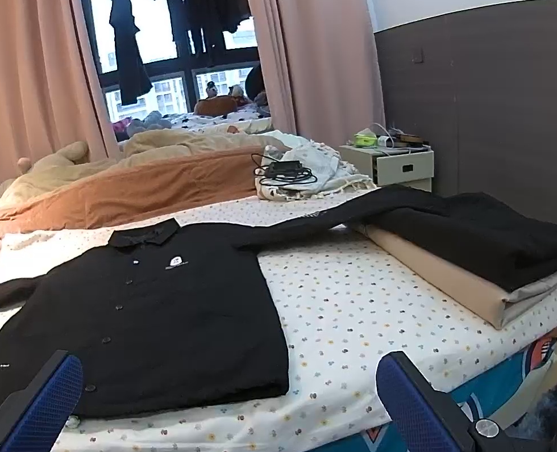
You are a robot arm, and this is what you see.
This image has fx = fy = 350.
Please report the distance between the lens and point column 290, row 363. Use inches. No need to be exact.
15 inches from the camera.
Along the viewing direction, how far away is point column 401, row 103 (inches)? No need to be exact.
Roughly 86 inches from the viewpoint.
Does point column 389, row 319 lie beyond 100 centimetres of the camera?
Nope.
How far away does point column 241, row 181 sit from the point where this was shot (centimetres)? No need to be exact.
About 122 centimetres from the camera.
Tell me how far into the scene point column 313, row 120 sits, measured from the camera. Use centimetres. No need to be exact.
It's 205 centimetres away.
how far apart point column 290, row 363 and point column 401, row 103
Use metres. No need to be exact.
That's roughly 2.21 metres.
